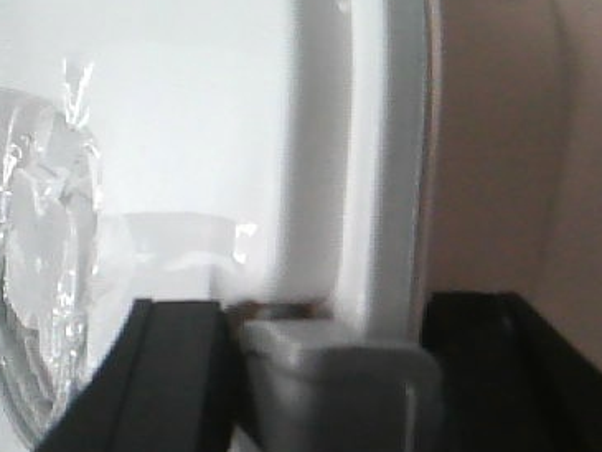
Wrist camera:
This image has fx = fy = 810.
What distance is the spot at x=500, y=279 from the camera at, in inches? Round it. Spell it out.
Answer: six inches
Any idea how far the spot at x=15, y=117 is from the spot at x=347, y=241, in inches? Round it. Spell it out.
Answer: five inches
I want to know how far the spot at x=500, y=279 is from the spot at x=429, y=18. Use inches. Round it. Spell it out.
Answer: two inches
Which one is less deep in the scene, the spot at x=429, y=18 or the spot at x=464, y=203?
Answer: the spot at x=429, y=18
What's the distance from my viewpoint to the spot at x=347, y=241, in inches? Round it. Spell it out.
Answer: four inches
